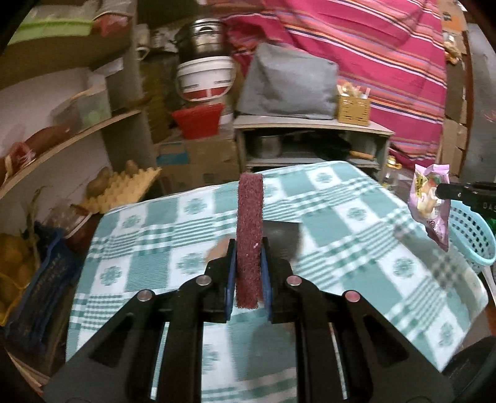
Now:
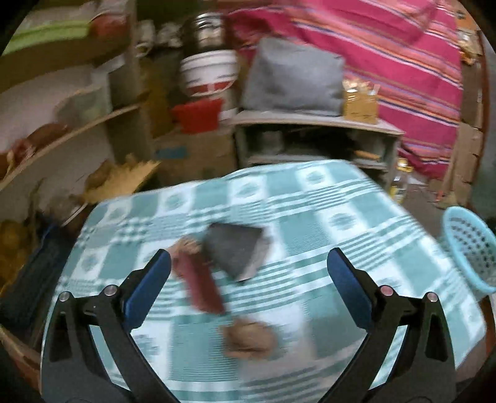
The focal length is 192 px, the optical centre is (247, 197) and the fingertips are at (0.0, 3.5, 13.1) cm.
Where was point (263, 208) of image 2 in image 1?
[285, 207]
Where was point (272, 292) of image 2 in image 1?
[315, 279]
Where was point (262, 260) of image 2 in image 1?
[299, 253]
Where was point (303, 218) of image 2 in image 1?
[323, 213]
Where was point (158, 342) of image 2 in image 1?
[216, 347]
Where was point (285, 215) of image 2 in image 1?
[307, 212]
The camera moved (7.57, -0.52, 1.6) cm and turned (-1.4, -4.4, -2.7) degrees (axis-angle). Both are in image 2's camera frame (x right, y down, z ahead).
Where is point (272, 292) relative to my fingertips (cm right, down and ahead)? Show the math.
Match in image 1: (315, 279)
Lens distortion: too large to triangulate
Depth ≈ 21.7 cm
Right of the camera ≈ 3.1 cm
Down from the camera ≈ 11.9 cm
Offset = (right, down, depth) - fingertips = (3.1, 11.9, 21.7) - (0.0, 3.5, 13.1) = (3.1, 8.4, 8.6) cm
Between the fingers? no
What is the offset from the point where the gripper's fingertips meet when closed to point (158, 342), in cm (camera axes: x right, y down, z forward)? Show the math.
Match in image 1: (216, 347)
Lens distortion: too large to triangulate
Depth ≈ 16.0 cm
Right of the camera ≈ -10.6 cm
Down from the camera ≈ 17.3 cm
Offset = (right, down, depth) - fingertips = (-10.6, 17.3, 16.0) - (0.0, 3.5, 13.1) = (-10.6, 13.8, 2.9) cm
Between the fingers? no
